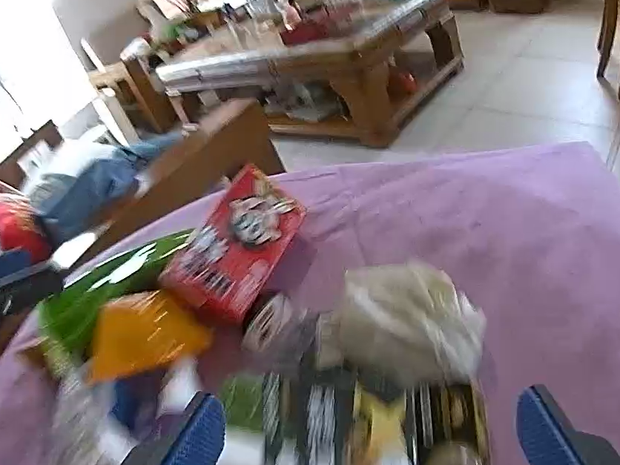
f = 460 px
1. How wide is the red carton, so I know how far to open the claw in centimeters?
4.6 cm
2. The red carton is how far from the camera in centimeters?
23.3 cm
